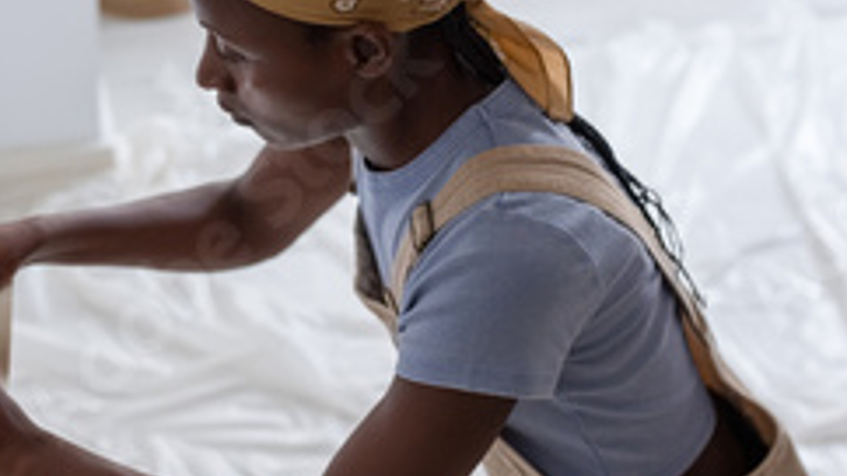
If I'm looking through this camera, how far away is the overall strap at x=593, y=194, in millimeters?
It's 1925 mm away.

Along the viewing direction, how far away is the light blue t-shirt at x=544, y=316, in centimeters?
I'd estimate 186.3 cm.

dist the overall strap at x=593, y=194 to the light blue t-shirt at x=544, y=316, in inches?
It's about 4.9 in.

